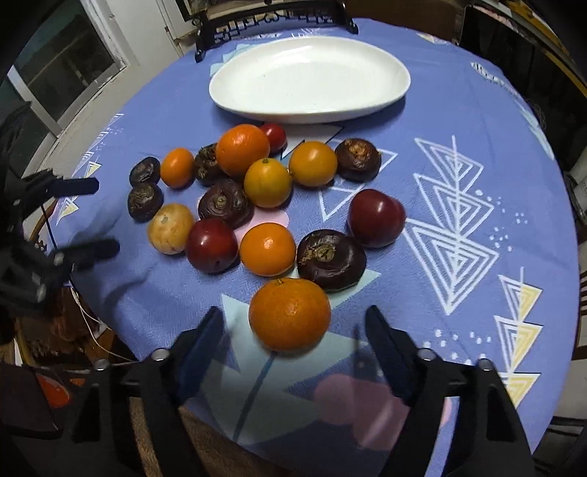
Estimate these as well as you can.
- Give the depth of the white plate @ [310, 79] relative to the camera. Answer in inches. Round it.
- 9 in
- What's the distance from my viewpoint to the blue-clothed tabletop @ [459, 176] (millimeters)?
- 169 mm
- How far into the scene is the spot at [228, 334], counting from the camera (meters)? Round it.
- 0.14 m
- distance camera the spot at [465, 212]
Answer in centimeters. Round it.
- 16 cm
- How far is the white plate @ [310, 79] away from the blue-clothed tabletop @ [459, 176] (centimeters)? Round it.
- 22 cm
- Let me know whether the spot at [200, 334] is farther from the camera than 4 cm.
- yep
